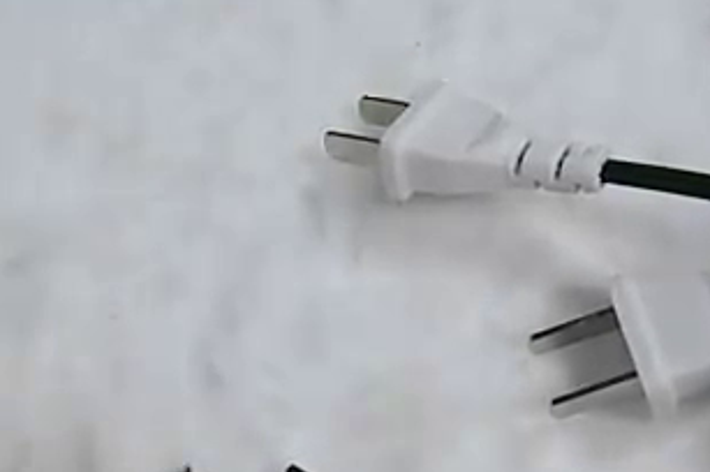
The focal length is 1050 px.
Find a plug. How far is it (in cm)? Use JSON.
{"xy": [438, 144], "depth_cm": 16.9}
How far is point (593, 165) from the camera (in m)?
0.161
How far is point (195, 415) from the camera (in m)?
0.177
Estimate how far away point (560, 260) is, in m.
0.172
